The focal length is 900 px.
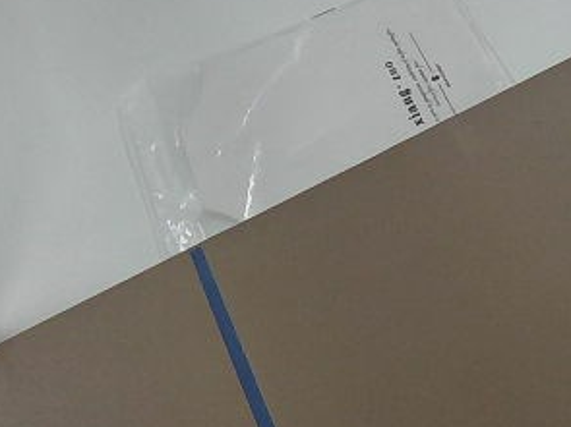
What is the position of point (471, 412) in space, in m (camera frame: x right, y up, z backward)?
(0.115, -0.124, -0.545)

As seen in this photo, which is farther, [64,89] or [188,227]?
[64,89]

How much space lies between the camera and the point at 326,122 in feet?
2.75

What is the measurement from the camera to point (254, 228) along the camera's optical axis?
2.198ft

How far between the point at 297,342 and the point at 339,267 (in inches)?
2.46

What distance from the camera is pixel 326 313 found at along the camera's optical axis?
24.19 inches

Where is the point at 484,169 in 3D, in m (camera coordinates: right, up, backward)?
(0.143, 0.032, -0.640)

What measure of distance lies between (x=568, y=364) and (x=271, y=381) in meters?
0.19

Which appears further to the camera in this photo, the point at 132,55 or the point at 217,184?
the point at 132,55

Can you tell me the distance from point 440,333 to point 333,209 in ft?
0.43

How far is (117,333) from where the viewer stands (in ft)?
2.15

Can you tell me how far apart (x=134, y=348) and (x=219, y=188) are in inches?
8.94

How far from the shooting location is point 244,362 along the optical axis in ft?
2.01

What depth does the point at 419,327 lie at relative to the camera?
0.59 m

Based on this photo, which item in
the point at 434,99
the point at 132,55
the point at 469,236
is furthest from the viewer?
the point at 132,55

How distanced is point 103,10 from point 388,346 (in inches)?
22.95

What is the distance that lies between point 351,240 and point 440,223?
65 millimetres

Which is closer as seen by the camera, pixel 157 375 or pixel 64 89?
pixel 157 375

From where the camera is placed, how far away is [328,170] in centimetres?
80.6

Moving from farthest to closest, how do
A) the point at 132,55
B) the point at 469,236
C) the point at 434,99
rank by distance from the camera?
the point at 132,55, the point at 434,99, the point at 469,236

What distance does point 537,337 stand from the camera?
55.9cm

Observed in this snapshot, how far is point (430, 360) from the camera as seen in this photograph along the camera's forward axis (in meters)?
0.57

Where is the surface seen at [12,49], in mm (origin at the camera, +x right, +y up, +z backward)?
(-288, 173, -1018)
